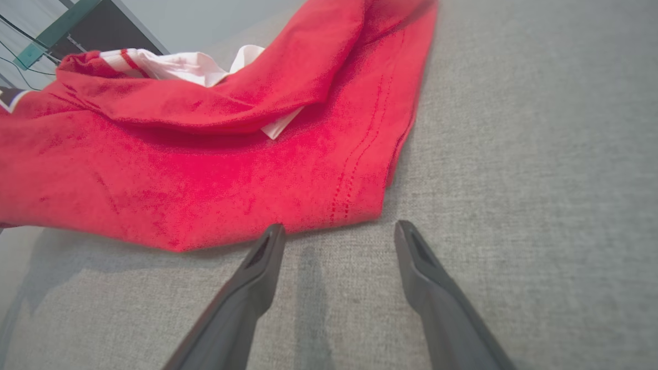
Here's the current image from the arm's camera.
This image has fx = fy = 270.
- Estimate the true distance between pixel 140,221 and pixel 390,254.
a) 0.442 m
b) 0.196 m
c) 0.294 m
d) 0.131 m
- d
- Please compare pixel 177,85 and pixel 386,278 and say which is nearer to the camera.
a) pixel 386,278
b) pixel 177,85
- a
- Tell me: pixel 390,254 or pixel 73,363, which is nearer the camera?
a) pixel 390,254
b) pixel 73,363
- a
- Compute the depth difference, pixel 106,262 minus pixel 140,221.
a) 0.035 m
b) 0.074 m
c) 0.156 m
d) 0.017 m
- a
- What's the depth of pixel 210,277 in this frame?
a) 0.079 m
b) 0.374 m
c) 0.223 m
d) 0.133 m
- d
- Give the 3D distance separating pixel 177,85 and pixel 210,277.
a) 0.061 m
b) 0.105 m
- b
